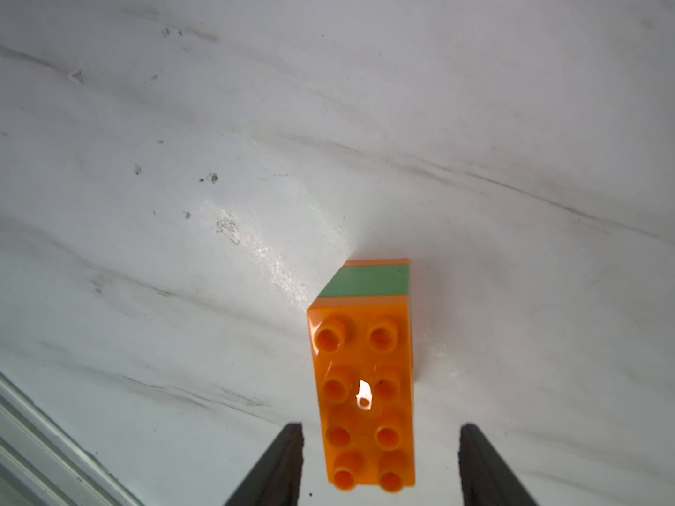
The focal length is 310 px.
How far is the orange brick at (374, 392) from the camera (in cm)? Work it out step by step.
Real size ~ 3.0 cm
Edges: (318, 398), (413, 389)
Apparent size = sqrt((413 - 318)**2 + (398 - 389)**2) = 95 px
Depth = focal length * real size / apparent size = 310 * 3.0 / 95 = 9.8 cm
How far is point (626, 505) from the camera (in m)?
0.169
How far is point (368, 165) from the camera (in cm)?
14.1
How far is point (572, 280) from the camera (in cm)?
14.4
